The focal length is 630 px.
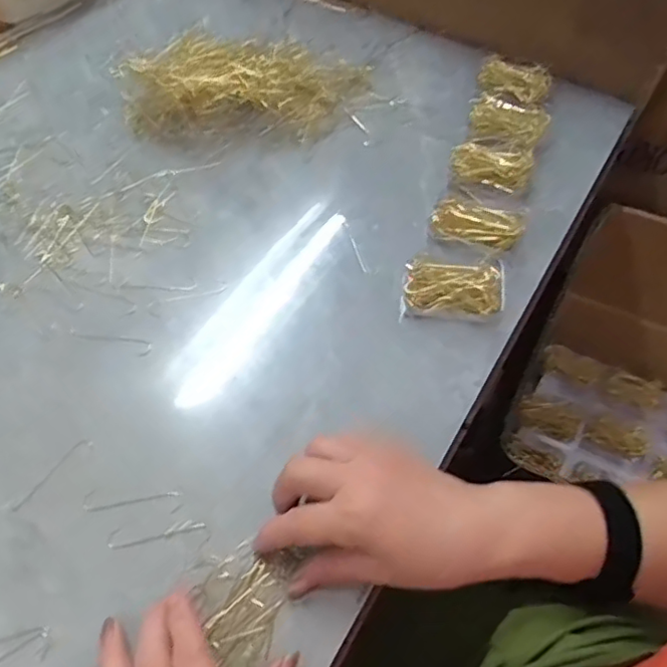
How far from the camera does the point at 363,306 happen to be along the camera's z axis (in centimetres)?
49.7

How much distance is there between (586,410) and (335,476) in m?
0.56

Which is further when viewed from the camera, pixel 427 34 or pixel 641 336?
pixel 641 336

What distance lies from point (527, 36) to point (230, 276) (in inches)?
20.07

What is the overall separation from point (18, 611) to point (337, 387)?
243 mm

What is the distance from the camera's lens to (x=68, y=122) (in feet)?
2.01

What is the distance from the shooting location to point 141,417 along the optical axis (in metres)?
0.44

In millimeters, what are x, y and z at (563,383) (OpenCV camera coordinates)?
(305, 66, 831)

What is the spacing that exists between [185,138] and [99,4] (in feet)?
0.90

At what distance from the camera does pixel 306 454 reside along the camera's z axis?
0.38m

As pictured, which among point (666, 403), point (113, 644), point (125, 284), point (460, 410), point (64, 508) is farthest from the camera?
point (666, 403)

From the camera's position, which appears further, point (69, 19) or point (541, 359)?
point (541, 359)

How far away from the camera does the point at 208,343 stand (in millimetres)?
478

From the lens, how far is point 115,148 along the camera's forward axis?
0.59m

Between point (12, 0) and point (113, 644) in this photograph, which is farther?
point (12, 0)

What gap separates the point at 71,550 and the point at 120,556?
0.100 feet

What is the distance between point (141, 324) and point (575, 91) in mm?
490

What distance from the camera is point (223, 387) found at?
1.498ft

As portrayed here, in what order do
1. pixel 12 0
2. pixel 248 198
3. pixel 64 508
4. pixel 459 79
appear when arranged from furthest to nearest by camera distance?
1. pixel 12 0
2. pixel 459 79
3. pixel 248 198
4. pixel 64 508

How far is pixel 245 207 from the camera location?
1.845 ft

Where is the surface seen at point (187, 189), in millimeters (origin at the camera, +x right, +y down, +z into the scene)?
(-132, -130, 564)

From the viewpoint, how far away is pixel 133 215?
547 mm

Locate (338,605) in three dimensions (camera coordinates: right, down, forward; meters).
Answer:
(0.003, 0.165, 0.380)
